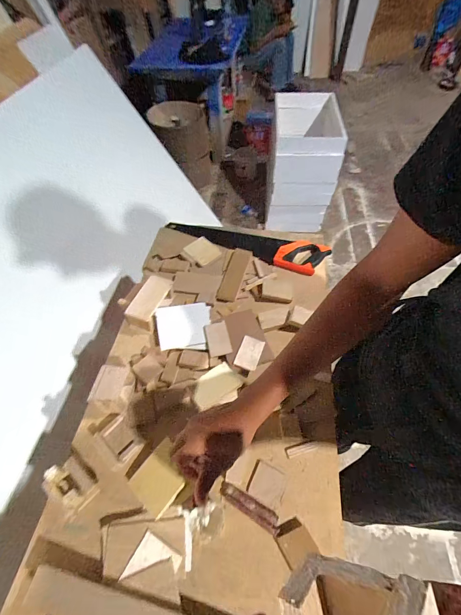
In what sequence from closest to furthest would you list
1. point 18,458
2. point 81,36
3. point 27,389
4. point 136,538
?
point 136,538, point 18,458, point 27,389, point 81,36

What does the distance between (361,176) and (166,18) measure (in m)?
1.699

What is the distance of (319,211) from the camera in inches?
73.38

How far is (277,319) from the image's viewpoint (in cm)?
74.9

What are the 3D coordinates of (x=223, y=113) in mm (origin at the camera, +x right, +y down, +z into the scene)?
(-58, -1621, 2504)

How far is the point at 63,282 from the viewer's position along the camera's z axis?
110.2cm

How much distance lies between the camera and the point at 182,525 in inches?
20.18

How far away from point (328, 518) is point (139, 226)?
1.313 meters

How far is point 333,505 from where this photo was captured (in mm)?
521

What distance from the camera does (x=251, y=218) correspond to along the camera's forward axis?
7.465ft

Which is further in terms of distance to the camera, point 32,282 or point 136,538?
point 32,282

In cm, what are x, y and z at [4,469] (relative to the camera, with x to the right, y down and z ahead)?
(-62.3, 44.7, 82.8)

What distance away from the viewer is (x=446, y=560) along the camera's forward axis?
1.058 metres

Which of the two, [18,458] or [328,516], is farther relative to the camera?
[18,458]

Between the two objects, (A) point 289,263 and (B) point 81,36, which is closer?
(A) point 289,263

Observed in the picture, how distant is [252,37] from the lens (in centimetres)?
207.5

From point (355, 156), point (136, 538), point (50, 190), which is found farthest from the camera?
point (355, 156)

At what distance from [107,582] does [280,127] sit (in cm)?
230.0

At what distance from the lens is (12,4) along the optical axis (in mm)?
1155

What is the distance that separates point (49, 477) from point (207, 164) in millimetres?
2193

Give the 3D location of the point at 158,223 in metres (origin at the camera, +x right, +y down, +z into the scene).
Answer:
(-0.355, -0.418, 1.489)

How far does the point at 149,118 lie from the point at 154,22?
52.2 centimetres

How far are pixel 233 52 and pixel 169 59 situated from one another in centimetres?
44.1
